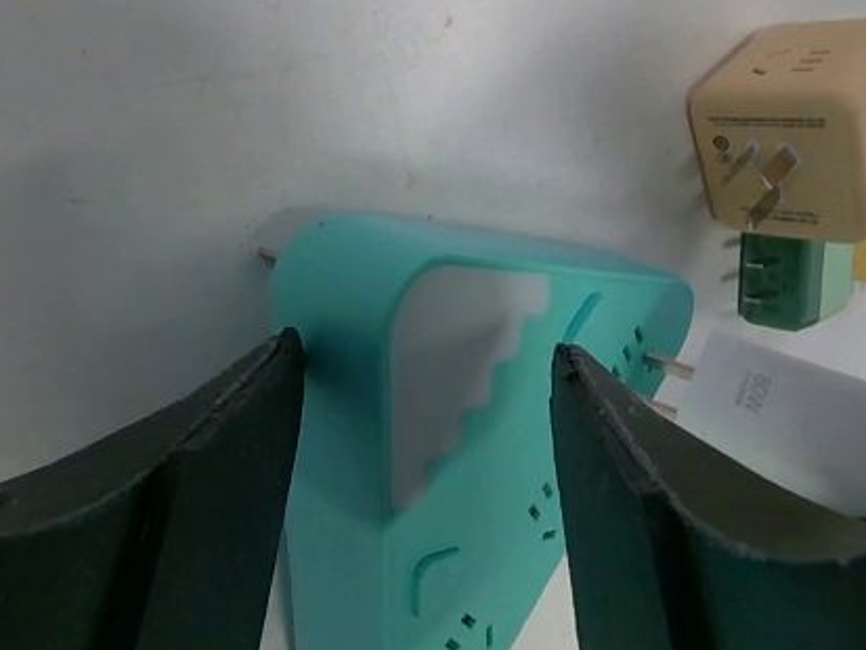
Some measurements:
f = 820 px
<question>Counting the green plug near (793,277) and the teal power strip near (422,518), how many lie further right in the image than the teal power strip near (422,518): one or none?</question>
<answer>one</answer>
<question>Is the green plug near (793,277) most distant from the left or right edge of the photo?</question>
<answer>left</answer>
<question>If both were the same real size, which would look smaller in the photo: the green plug near (793,277) or the teal power strip near (422,518)?</question>
<answer>the green plug</answer>
<question>Under the rule 'ignore the teal power strip near (422,518) unless it is the nearer of it and the green plug near (793,277) to the lens', is the teal power strip near (422,518) ignored?</question>
<answer>no</answer>
